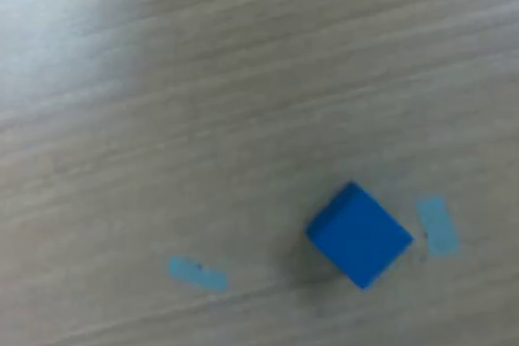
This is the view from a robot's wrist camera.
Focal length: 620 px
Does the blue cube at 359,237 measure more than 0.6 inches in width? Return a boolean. True
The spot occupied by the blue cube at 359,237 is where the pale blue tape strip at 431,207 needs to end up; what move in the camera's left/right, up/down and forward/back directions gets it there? Left: 1.2 inches, then down: 0.4 inches, then back: 0.9 inches.
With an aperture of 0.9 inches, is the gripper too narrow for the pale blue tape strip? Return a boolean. False
